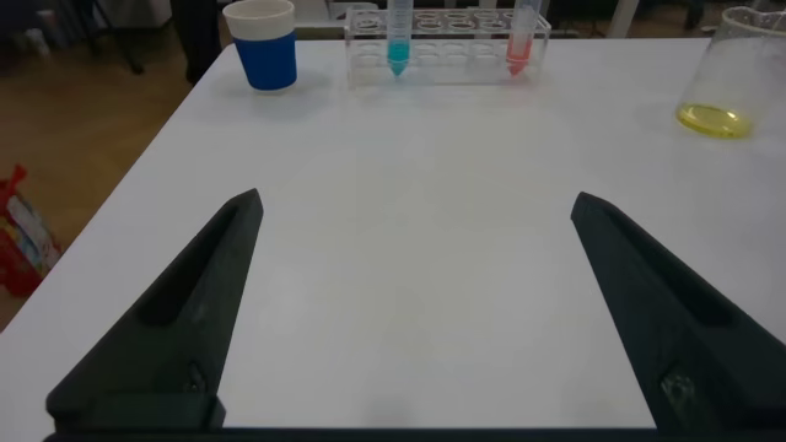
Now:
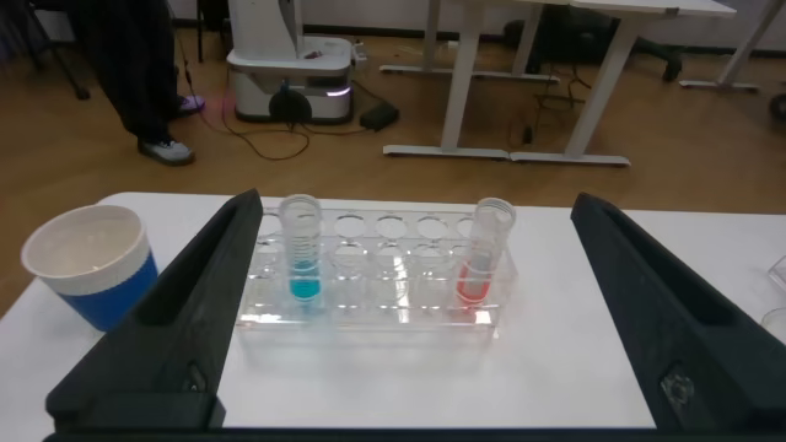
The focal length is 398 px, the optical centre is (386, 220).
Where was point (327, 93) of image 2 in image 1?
hidden
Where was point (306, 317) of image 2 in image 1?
[398, 86]
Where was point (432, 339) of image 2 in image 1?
[490, 93]
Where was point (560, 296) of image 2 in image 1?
[583, 76]
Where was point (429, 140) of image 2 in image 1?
hidden
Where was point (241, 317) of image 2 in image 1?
[352, 87]
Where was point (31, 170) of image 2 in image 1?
[103, 130]
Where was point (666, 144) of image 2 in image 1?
hidden
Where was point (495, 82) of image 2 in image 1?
hidden
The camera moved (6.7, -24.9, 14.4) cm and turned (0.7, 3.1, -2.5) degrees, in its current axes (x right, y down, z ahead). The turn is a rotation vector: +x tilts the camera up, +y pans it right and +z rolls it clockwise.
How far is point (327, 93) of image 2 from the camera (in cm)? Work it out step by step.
Same point in image 1: hidden, so can't triangulate
Depth ~ 188.1 cm
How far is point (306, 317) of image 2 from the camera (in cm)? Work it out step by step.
Same point in image 1: (398, 86)
Lens distortion: small
Corrected for the turn = (398, 86) rotated by (-0.7, -3.1, 2.5) degrees = (382, 92)
Disparity in y = 92 - 317 = -225 px
Pixels from centre = 92 - 220 = -128 px
Depth = (focal length * move down - pixels from centre * move ahead) / disparity = (398 * (-24.9) - (-128) * 14.4) / (-225) = (-9910.2 - (-1843.2)) / (-225) = -8067 / (-225) = 35.9 cm
